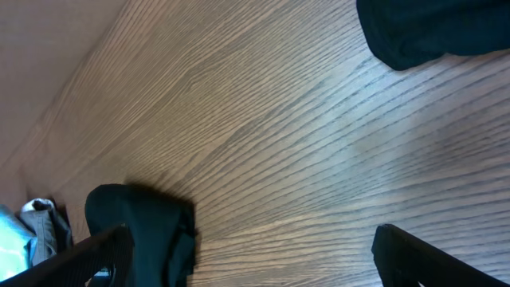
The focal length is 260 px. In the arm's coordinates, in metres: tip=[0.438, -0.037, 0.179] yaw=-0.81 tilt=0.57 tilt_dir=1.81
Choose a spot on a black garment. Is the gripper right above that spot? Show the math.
Black garment: pixel (418, 29)
Where the gripper would land: (344, 152)
Error right in the image ≈ 0.052 m
Error up in the image ≈ 0.104 m
Image right, in the arm's axes = (cos(yaw), sin(yaw)) = (cos(-0.81), sin(-0.81)) = (0.689, -0.724)
Image up, in the arm's axes = (-sin(yaw), cos(yaw)) = (0.724, 0.689)
Move = error right × image right + error up × image up = 0.052 × (0.689, -0.724) + 0.104 × (0.724, 0.689) = (0.111, 0.034) m
New position = tip + move = (0.438, -0.037) + (0.111, 0.034) = (0.549, -0.003) m
Distance to move = √(0.111² + 0.034²) = 0.116 m
Lined up (within 0.02 m)? 0.116 ≥ 0.02, so no
